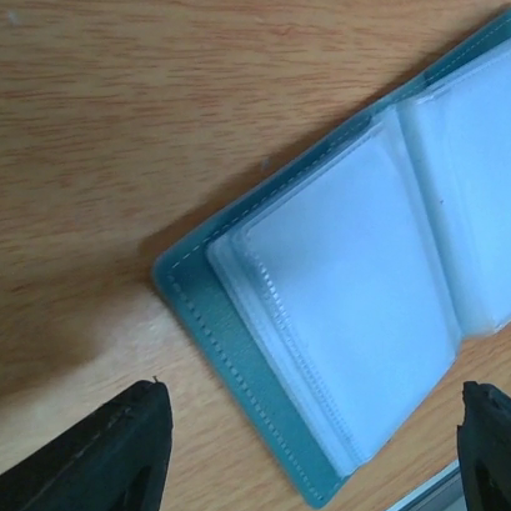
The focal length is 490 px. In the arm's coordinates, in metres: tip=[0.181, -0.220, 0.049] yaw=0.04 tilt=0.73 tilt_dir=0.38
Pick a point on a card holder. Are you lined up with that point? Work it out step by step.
Card holder: pixel (305, 389)
Spot straight below the gripper: (224, 346)
Gap right in the image ≈ 0.024 m
Gap up in the image ≈ -0.019 m
Image right, in the arm's axes = (cos(yaw), sin(yaw)) = (cos(0.04), sin(0.04)) = (0.999, 0.040)
Image up, in the arm's axes = (-sin(yaw), cos(yaw)) = (-0.040, 0.999)
Move = gap right × image right + gap up × image up = 0.024 × (0.999, 0.040) + (-0.019) × (-0.040, 0.999) = (0.025, -0.018) m
Goal = tip + move = (0.181, -0.220) + (0.025, -0.018) = (0.206, -0.238) m
Length of the move = √(0.025² + (-0.018)²) = 0.031 m
Lined up (within 0.02 m)? 0.031 ≥ 0.02, so no
